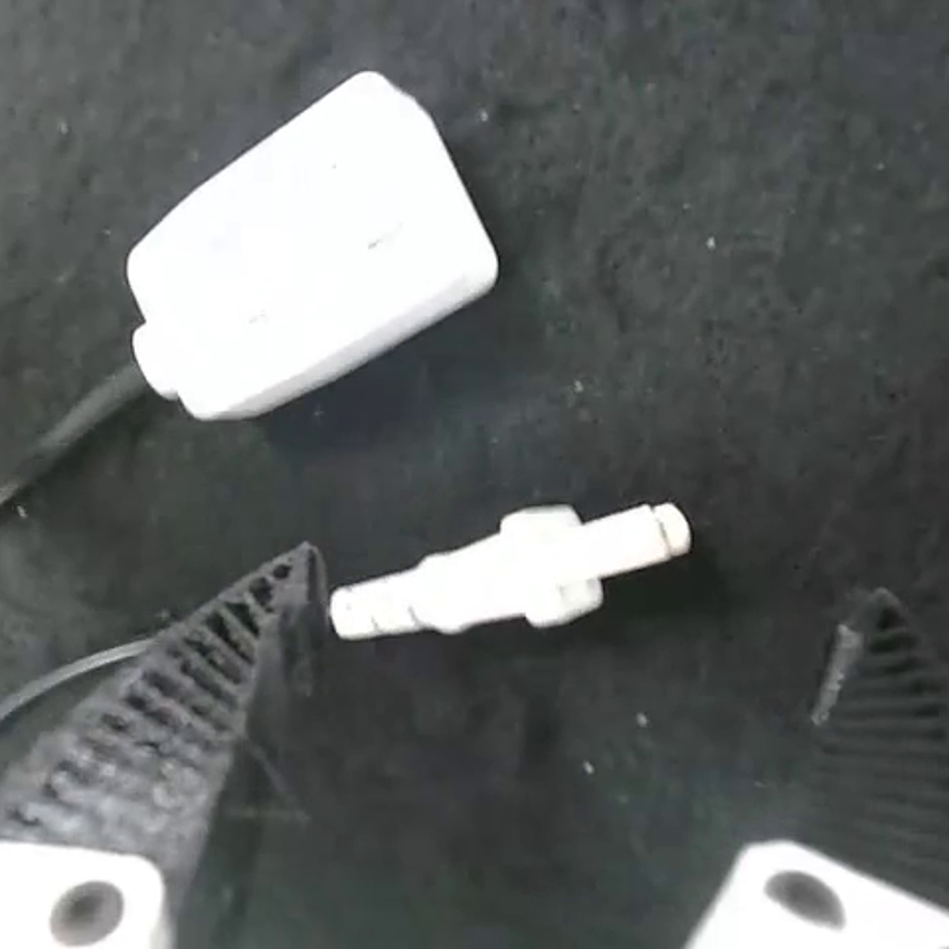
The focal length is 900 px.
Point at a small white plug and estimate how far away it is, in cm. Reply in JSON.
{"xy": [511, 572], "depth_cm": 12.1}
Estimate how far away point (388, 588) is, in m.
0.135
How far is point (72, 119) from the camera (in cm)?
15.5
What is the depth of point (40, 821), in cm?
8.2
